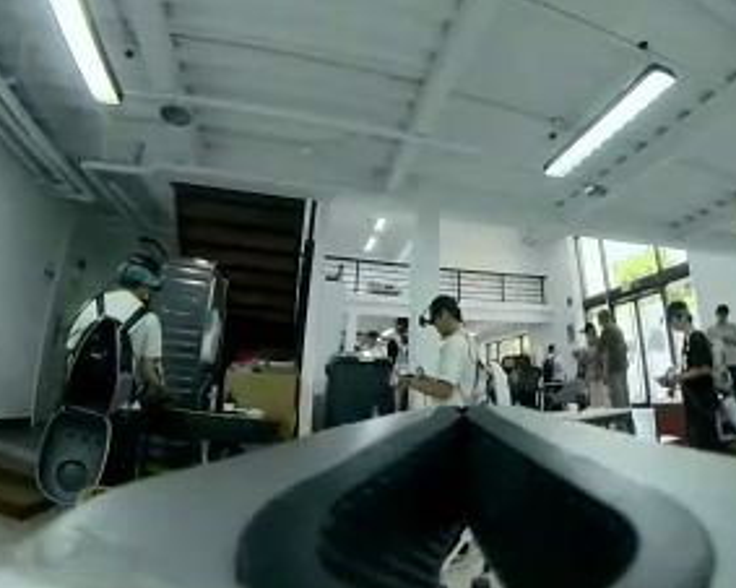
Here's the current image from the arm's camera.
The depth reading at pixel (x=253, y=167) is 3.11 m.
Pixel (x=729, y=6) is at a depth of 1.12 m.
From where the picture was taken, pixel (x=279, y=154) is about 3.15 m away.
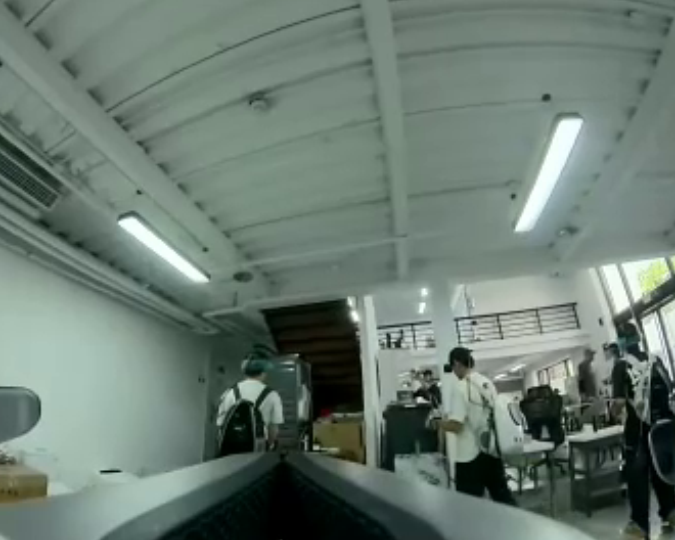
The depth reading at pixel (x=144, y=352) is 3.33 m.
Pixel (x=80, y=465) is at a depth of 2.02 m.
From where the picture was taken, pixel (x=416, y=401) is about 3.34 m away.
